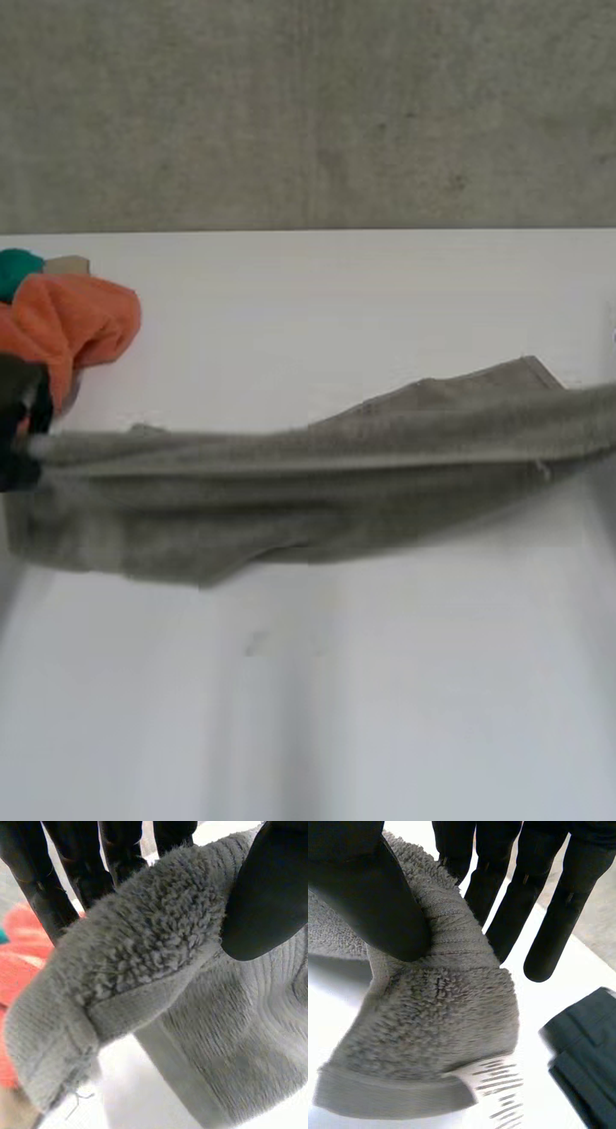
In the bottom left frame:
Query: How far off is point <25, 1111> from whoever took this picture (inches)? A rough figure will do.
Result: ~9 in.
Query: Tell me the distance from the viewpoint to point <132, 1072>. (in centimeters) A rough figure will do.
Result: ~24 cm.
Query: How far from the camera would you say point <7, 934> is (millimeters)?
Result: ~322 mm.
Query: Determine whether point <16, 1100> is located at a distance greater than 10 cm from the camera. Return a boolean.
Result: True
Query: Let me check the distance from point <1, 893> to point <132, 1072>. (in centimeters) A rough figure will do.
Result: ~52 cm.
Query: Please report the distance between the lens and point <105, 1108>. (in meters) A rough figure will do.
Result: ~0.23 m.
